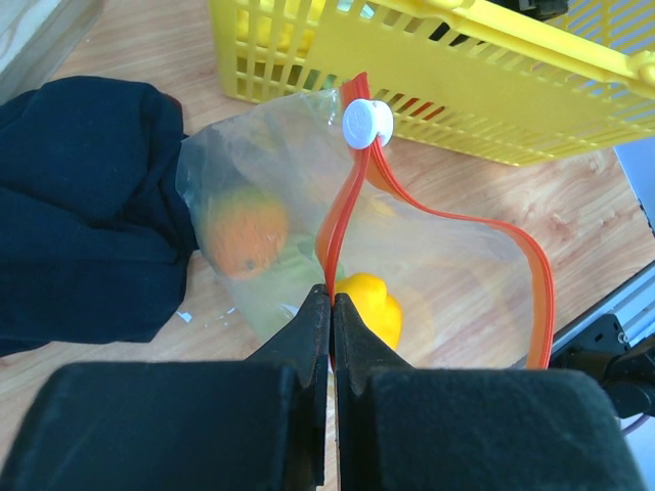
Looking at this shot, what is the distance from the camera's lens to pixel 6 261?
9.12 inches

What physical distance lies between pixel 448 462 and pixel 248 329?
1.227ft

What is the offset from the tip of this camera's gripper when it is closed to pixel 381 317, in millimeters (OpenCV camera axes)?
(34, 30, 134)

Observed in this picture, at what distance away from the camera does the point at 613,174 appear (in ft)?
1.872

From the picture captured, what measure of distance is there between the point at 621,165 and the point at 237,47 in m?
0.569

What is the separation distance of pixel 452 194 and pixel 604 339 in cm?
28.4

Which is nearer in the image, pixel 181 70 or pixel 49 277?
pixel 49 277

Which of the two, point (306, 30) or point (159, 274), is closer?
point (306, 30)

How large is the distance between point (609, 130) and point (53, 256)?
0.434 m

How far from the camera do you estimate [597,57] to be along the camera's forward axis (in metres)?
0.247

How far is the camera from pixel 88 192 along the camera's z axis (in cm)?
27.2

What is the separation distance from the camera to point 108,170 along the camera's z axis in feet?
0.928

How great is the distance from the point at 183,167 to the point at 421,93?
20.6cm

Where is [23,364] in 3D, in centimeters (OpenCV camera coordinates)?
(-25.8, 9.6, 32.7)

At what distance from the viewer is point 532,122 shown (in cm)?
35.1

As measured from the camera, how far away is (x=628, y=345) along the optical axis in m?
0.533

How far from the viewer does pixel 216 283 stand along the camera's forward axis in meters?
0.383

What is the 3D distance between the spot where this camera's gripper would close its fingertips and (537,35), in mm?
206

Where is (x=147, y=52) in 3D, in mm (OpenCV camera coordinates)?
(-182, -193, 388)

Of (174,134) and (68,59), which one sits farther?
(68,59)

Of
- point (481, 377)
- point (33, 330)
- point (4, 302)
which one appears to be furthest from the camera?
point (33, 330)

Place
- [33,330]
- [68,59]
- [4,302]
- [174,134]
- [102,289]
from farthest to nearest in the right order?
1. [68,59]
2. [174,134]
3. [102,289]
4. [33,330]
5. [4,302]

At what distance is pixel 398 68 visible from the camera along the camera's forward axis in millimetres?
296

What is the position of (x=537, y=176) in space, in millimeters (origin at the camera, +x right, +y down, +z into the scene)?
(270, -96, 525)

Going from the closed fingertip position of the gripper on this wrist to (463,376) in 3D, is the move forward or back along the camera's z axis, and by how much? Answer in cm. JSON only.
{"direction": "back", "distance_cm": 11.5}

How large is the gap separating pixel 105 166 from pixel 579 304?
0.560 m

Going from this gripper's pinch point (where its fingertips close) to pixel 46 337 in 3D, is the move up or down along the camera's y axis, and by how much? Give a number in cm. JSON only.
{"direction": "down", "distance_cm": 4.1}
